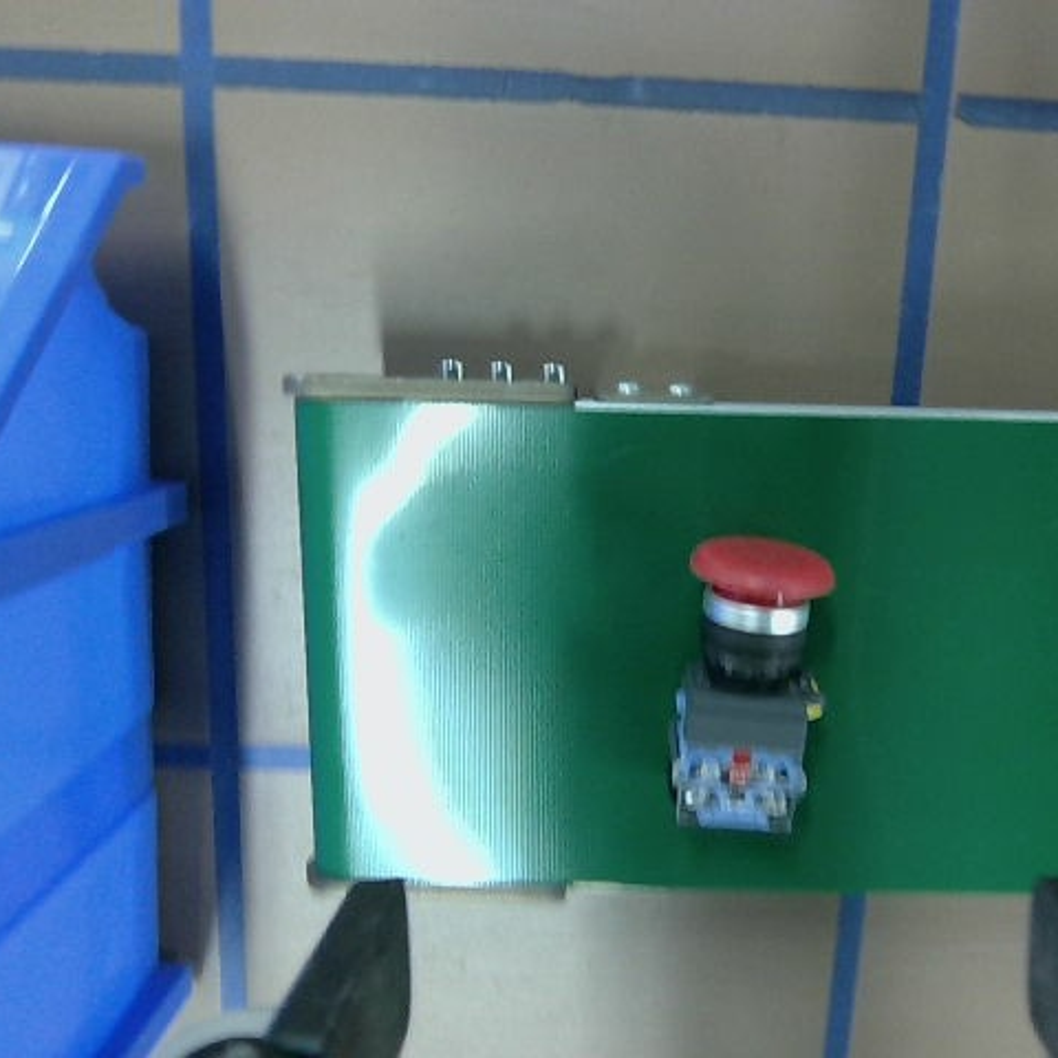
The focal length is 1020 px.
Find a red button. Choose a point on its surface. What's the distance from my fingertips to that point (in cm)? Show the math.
Where the fingertips would meet: pixel (728, 899), depth: about 16.0 cm
Red button: pixel (759, 571), depth: about 28.5 cm
Forward = object depth - fingertip depth = 28.5 - 16.0 = 12.5 cm
Right of the fingertips: about 1.8 cm
Down from the fingertips: about -4.7 cm
Straight-line distance = sqrt(forward^2 + right^2 + down^2) = sqrt(12.5^2 + 1.8^2 + (-4.7)^2) = 13.5 cm
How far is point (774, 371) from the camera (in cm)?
35.3
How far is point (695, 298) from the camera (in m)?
0.348
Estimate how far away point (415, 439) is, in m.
0.286
